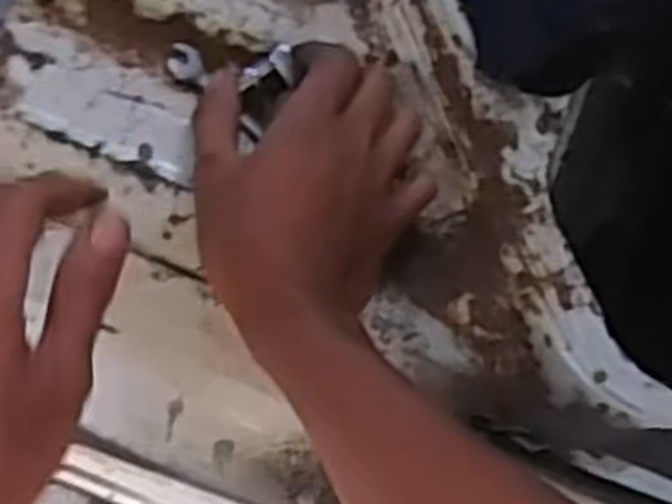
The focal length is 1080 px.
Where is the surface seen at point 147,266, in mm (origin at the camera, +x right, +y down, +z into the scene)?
(-94, 7, 534)

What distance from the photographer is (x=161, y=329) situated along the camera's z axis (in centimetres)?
54.3

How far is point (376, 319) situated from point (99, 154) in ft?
0.540

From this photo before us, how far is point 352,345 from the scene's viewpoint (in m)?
0.470

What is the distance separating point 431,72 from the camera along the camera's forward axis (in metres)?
0.609

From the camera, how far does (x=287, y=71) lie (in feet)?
1.880

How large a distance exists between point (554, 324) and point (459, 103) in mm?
134

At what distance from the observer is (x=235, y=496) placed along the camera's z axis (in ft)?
1.842

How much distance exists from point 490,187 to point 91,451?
26.2 centimetres

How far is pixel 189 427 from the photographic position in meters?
0.553

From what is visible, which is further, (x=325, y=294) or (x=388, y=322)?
(x=388, y=322)

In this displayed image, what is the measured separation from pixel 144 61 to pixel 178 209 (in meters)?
0.087

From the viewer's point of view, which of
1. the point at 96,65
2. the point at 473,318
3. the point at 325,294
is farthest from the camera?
the point at 473,318

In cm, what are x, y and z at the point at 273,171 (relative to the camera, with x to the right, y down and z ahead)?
(-3.0, -3.8, 50.5)

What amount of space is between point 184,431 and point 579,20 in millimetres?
312

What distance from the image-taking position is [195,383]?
1.807 ft

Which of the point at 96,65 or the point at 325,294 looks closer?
the point at 325,294

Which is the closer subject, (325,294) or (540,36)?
(325,294)

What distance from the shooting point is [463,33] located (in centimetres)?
61.0

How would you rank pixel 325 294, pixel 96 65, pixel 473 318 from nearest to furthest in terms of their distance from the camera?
pixel 325 294 → pixel 96 65 → pixel 473 318

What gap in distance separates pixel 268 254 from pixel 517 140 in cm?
19.2

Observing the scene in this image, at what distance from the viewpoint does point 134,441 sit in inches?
21.53

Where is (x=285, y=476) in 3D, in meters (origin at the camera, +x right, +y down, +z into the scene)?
(-0.026, 0.116, 0.561)
